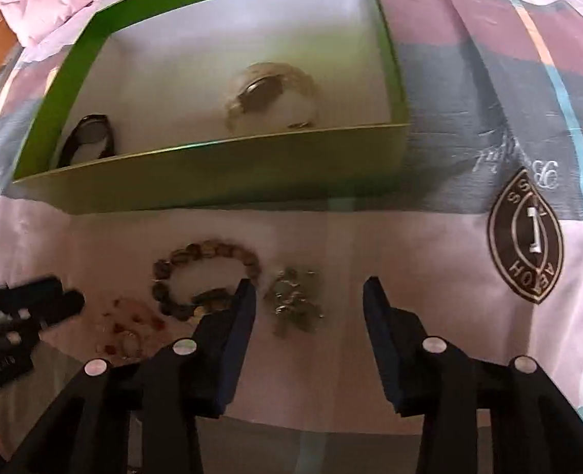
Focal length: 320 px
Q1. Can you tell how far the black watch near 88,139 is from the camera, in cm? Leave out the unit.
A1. 24.0

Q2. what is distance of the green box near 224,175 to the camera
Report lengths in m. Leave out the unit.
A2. 0.164

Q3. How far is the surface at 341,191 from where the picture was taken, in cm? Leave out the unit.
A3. 18.3

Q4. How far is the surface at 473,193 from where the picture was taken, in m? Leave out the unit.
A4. 0.172

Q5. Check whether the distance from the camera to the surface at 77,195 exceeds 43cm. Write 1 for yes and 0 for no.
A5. 0

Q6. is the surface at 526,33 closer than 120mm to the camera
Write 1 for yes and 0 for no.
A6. 0

